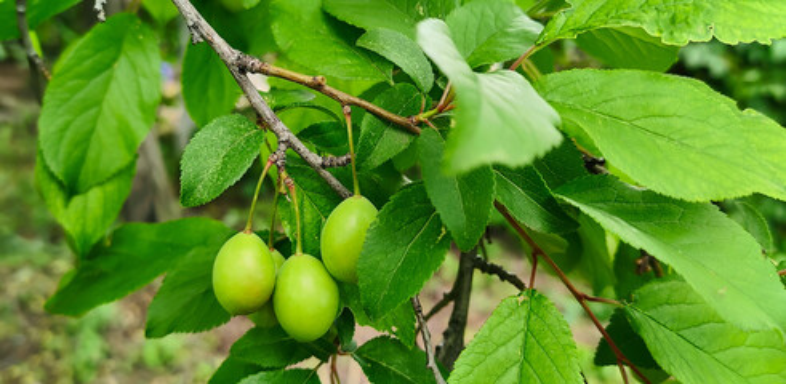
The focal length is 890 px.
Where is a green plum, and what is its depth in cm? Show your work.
Pixel: (304, 298)
Edges: (301, 255), (308, 341)
Span in pixels = √((308 − 301)² + (341 − 255)²) = 86 px
Actual span ≈ 2.6 cm
Distance = focal length × actual span ÷ span in pixels = 890 × 2.6 ÷ 86 = 26.9 cm
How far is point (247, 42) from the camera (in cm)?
35.8
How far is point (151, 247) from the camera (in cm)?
39.4
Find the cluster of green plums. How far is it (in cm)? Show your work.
Pixel: (293, 276)
Edges: (224, 308), (375, 218)
Span in pixels = √((375 − 224)² + (308 − 218)²) = 176 px
Actual span ≈ 5.3 cm
Distance = focal length × actual span ÷ span in pixels = 890 × 5.3 ÷ 176 = 26.8 cm
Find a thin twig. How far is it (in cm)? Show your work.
Pixel: (498, 272)
Edges: (473, 260), (525, 287)
Span in pixels = √((525 − 473)² + (287 − 260)²) = 59 px
Actual span ≈ 2.4 cm
Distance = focal length × actual span ÷ span in pixels = 890 × 2.4 ÷ 59 = 36.2 cm
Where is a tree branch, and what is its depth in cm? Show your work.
Pixel: (458, 312)
Edges: (447, 367), (469, 252)
Span in pixels = √((469 − 447)² + (367 − 252)²) = 117 px
Actual span ≈ 4.8 cm
Distance = focal length × actual span ÷ span in pixels = 890 × 4.8 ÷ 117 = 36.5 cm
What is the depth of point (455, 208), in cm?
25.0
